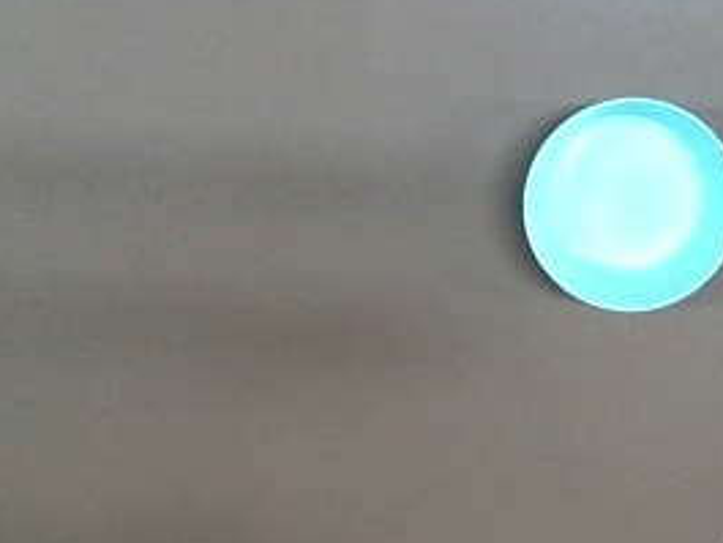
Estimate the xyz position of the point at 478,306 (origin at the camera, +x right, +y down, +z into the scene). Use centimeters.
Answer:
(7.3, 2.1, 65.1)

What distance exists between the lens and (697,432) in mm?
650

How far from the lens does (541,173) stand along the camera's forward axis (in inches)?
23.72

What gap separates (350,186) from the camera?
0.645m

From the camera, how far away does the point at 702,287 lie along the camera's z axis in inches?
24.71

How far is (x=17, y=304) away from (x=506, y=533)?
1.122 ft

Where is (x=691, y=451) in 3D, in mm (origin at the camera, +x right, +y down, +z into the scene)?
(207, 113, 653)

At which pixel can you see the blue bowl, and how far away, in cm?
[628,206], 61.1 cm

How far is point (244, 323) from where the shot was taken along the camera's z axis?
676 millimetres

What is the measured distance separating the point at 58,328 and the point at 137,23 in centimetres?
20.0

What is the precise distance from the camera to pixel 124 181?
2.183 ft

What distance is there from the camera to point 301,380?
2.230 ft

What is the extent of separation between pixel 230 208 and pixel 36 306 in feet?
0.465

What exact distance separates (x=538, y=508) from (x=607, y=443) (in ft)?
0.202

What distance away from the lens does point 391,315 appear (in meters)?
0.661

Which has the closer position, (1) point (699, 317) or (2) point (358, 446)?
(1) point (699, 317)

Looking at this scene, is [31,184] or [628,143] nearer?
[628,143]

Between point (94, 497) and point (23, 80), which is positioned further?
point (94, 497)
